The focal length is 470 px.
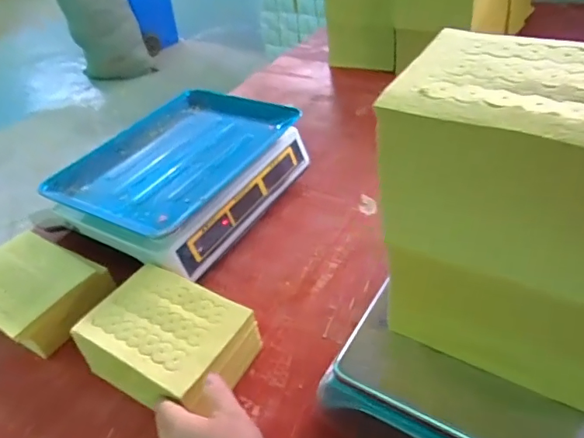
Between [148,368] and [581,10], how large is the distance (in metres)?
1.362

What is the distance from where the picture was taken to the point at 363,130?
0.883 m

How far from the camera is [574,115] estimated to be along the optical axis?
244 millimetres

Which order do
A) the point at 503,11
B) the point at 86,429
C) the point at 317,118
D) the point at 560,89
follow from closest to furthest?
the point at 560,89 → the point at 86,429 → the point at 317,118 → the point at 503,11

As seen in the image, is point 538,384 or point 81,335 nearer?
point 538,384

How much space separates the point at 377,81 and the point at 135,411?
80.8 centimetres

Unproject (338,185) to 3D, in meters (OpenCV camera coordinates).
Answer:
(0.076, -0.054, 0.756)

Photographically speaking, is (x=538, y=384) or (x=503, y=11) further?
(x=503, y=11)

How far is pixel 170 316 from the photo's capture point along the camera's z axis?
1.613 ft

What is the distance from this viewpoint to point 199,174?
0.630 m

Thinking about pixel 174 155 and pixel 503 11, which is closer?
pixel 174 155

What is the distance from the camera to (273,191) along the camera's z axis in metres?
0.684

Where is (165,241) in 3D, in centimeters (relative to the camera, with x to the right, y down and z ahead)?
(-15.0, 2.6, 55.5)

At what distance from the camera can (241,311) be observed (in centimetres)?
48.4

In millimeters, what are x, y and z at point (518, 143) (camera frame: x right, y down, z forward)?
(120, -40, 249)

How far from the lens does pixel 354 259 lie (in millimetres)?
616

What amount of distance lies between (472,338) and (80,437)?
394mm

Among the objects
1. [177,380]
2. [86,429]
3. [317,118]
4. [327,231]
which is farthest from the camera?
[317,118]

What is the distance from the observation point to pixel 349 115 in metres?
0.901

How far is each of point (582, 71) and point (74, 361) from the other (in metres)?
0.560

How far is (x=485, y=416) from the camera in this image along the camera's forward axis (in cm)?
37.1

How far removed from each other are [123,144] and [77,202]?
147 mm

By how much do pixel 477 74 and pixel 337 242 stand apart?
38.1 cm
